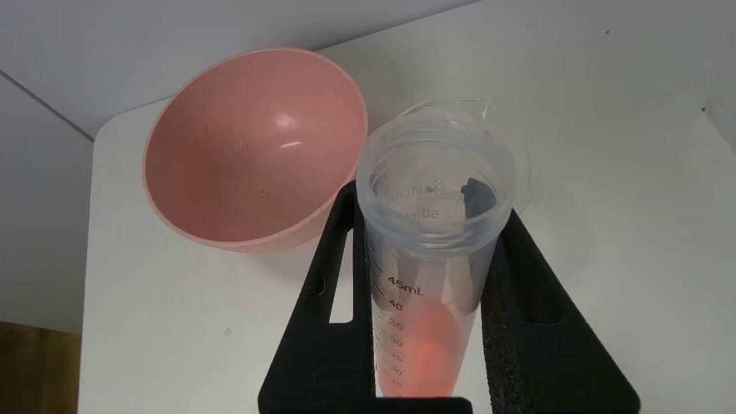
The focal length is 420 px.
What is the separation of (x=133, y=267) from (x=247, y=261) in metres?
0.096

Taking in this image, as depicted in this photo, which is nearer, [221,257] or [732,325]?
[732,325]

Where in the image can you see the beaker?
(511, 152)

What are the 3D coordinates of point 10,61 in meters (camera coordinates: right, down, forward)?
(-0.277, -0.113, 0.336)

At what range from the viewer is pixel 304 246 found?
0.325m

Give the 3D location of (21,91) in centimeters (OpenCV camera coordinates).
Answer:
(-29.0, -9.7, 36.2)

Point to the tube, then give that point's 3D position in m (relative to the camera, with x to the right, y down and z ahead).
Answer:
[427,263], at (0.013, 0.013, 0.094)

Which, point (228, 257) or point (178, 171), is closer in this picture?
point (178, 171)

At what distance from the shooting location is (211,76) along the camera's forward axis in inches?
12.46

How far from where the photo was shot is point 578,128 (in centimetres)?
32.2

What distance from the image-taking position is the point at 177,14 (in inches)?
13.37

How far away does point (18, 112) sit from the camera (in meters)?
0.378

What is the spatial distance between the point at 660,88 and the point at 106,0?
426 mm

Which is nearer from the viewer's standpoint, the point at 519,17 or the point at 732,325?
the point at 732,325

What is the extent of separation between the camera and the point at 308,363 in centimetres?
7.2

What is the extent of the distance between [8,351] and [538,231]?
5.124ft

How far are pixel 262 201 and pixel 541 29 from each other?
0.925ft

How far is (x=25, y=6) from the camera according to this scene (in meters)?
0.305

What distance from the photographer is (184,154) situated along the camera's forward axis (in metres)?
0.311
